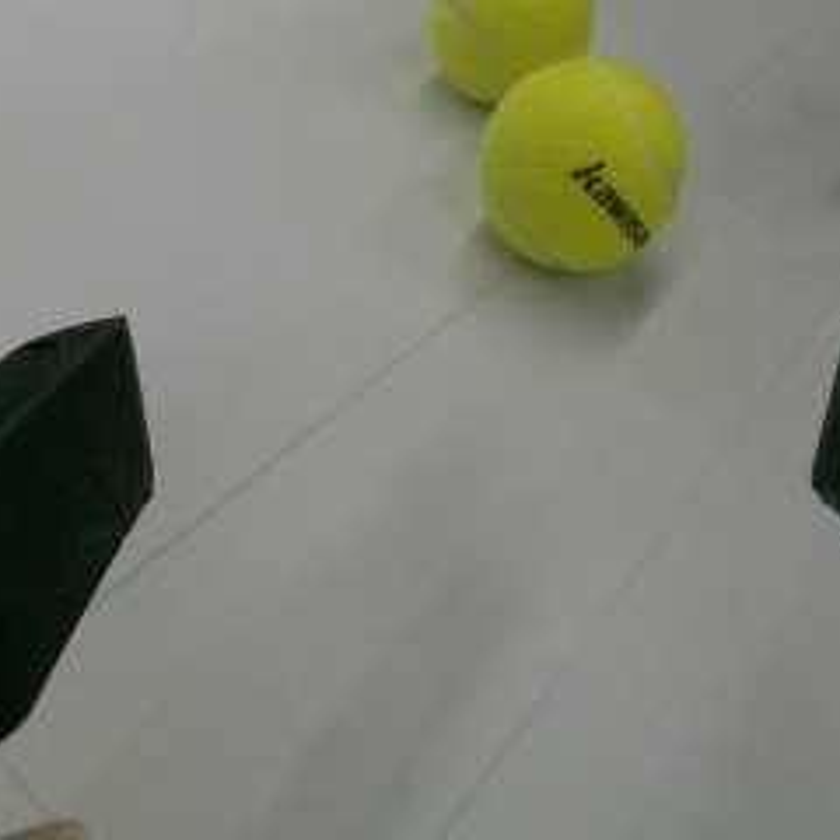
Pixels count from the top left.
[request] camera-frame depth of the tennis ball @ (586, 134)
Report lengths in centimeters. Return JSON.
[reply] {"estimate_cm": 21.8}
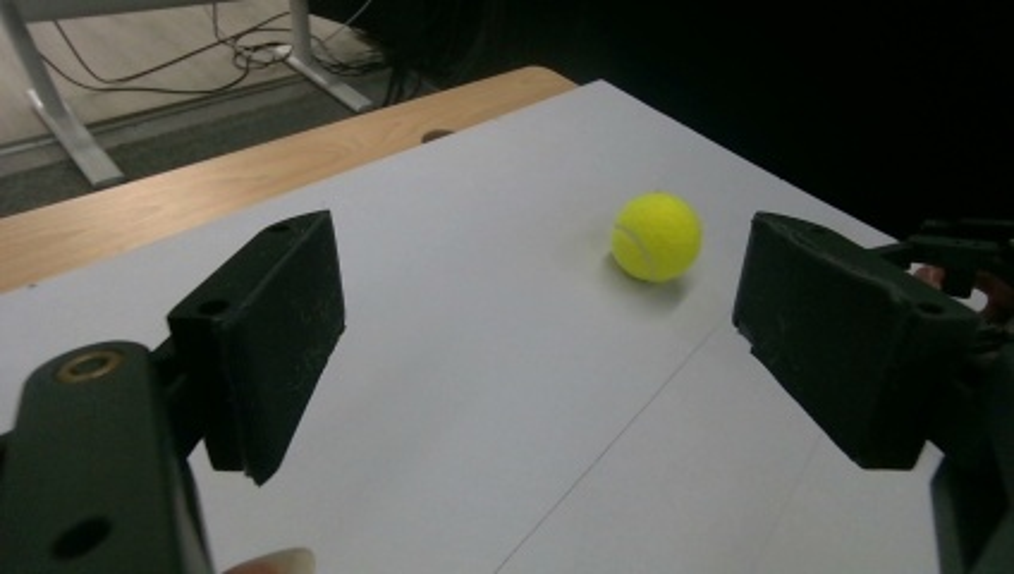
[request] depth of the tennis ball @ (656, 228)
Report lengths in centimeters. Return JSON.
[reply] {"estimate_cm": 36.2}
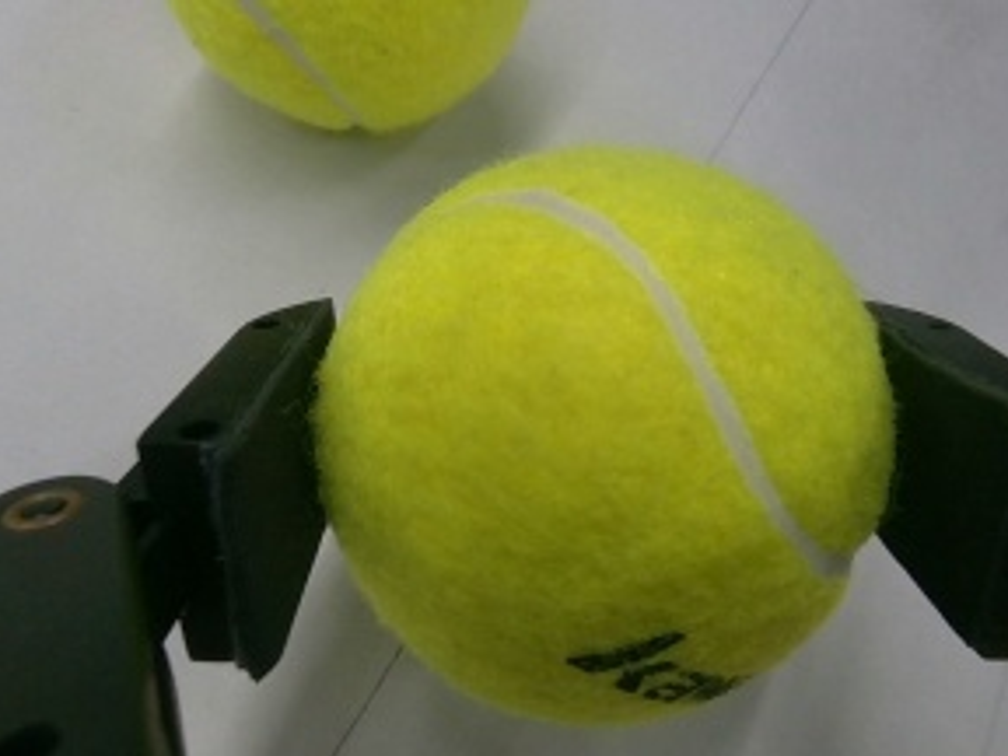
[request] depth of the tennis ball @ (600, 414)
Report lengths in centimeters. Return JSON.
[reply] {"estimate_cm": 7.1}
